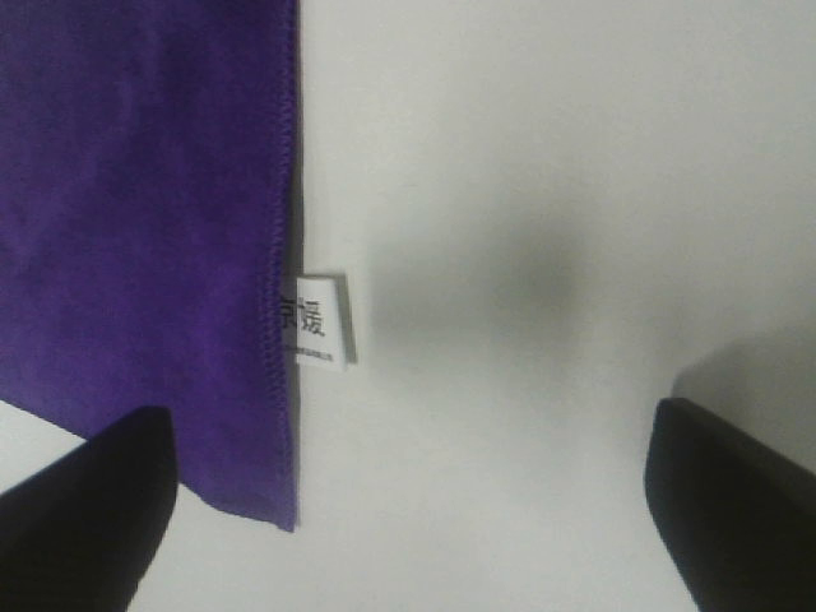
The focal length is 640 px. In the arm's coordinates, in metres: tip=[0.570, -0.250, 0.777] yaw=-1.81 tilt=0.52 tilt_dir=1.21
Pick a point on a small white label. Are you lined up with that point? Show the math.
Small white label: pixel (313, 323)
Spot straight below the gripper: (459, 398)
Gap right in the image ≈ -0.038 m
Gap up in the image ≈ 0.011 m
Image right, in the arm's axes = (cos(yaw), sin(yaw)) = (cos(-1.81), sin(-1.81)) = (-0.237, -0.972)
Image up, in the arm's axes = (-sin(yaw), cos(yaw)) = (0.972, -0.237)
Move = gap right * image right + gap up * image up = -0.038 * (-0.237, -0.972) + 0.011 * (0.972, -0.237) = (0.020, 0.034) m
Target = tip + move = (0.570, -0.250) + (0.020, 0.034) = (0.590, -0.216) m
Distance to move = sqrt(0.020^2 + 0.034^2) = 0.039 m
Lined up (within 0.02 m)? 0.039 >= 0.02, so no
